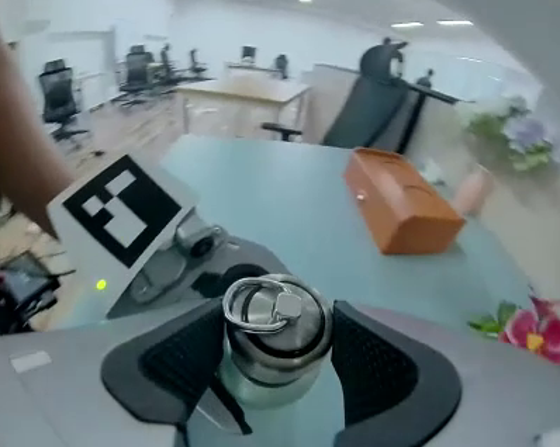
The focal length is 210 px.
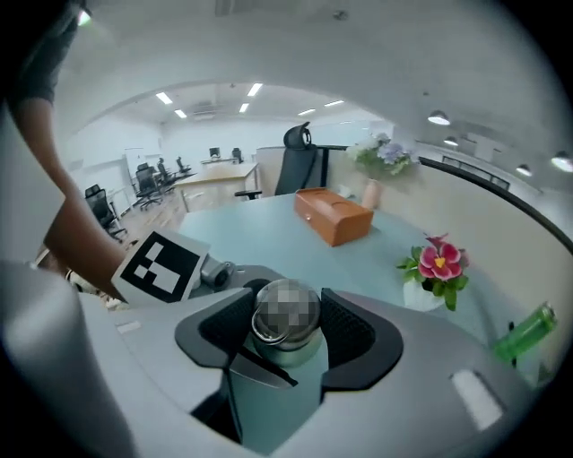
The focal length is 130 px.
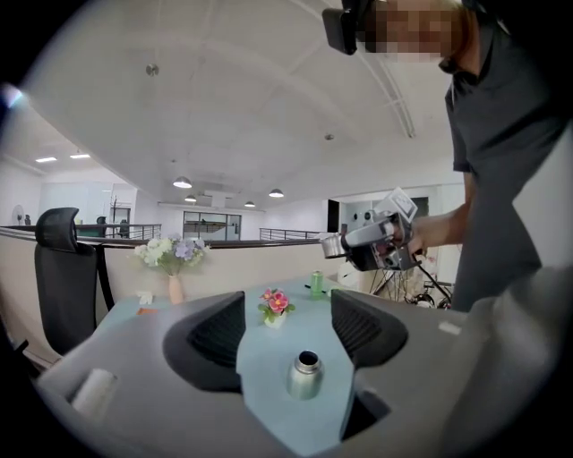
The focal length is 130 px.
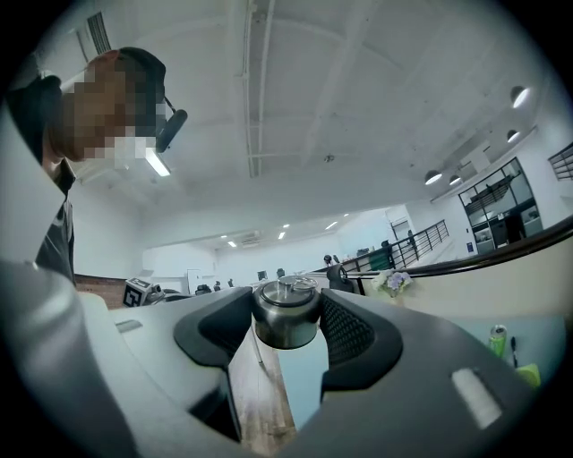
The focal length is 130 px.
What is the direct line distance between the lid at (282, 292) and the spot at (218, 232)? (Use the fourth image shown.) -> 2.82 m
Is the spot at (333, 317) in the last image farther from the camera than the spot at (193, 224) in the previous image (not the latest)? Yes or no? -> No
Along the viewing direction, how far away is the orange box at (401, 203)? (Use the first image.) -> 0.31 m
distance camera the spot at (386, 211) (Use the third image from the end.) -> 0.52 m
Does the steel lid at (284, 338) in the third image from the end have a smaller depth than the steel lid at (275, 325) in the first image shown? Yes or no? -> Yes
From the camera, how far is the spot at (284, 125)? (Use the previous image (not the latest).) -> 2.59 m
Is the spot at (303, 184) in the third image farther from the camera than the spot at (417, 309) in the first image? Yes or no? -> Yes
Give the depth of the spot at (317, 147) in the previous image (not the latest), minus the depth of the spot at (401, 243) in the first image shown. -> 2.97 m
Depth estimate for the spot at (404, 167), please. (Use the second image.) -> 0.39 m
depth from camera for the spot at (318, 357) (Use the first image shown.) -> 0.10 m
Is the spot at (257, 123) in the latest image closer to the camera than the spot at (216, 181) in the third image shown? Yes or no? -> Yes
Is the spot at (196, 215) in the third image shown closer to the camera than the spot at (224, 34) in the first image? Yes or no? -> No
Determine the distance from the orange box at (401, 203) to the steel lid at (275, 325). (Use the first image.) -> 0.30 m
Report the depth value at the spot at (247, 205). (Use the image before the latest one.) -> 5.74 m
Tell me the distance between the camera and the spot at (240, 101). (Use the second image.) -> 3.32 m
